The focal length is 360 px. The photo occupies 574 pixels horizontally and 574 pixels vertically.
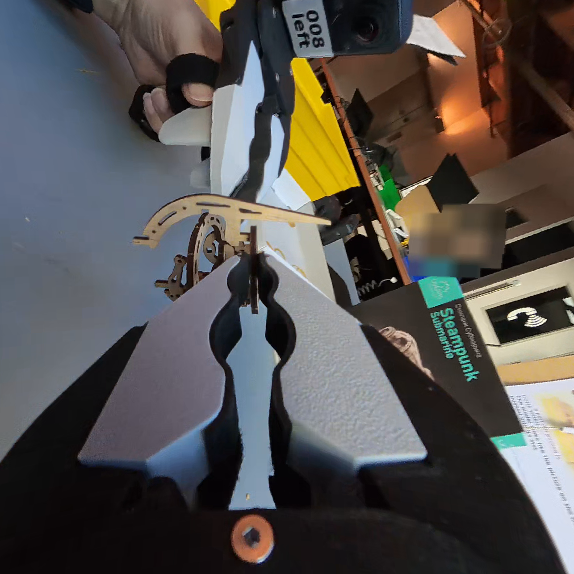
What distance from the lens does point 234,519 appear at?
0.052 metres

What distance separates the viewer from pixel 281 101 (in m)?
0.247

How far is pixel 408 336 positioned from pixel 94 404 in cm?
42.4

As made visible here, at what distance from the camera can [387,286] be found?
77.02 inches

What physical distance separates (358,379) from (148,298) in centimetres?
17.8

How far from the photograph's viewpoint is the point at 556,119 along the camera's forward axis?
5230 millimetres

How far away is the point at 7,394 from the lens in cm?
13.6

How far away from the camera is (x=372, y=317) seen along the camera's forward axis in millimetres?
484

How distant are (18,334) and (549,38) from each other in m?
6.620

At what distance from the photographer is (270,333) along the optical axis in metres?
0.108

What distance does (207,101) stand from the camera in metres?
0.202

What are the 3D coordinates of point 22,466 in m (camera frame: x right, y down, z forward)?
(-0.047, 0.031, 0.059)

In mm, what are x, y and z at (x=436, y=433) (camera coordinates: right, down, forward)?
(28, 28, 71)

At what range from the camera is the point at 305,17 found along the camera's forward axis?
24.1 cm

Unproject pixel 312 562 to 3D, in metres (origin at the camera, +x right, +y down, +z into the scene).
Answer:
(0.003, 0.037, 0.048)

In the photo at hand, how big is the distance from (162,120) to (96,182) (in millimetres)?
66

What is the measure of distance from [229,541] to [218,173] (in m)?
0.160
